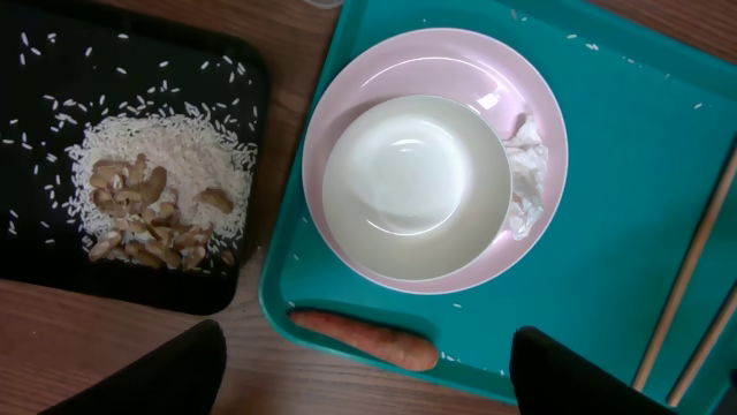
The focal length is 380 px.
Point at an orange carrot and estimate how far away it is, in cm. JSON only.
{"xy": [366, 338], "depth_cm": 29.4}
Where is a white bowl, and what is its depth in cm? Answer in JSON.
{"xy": [415, 190], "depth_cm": 28.0}
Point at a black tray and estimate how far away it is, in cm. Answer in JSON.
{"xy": [35, 138], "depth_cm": 26.6}
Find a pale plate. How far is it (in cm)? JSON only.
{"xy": [347, 115], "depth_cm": 26.0}
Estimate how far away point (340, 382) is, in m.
0.33
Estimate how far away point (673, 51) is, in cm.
25.6
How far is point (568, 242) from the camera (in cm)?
30.0
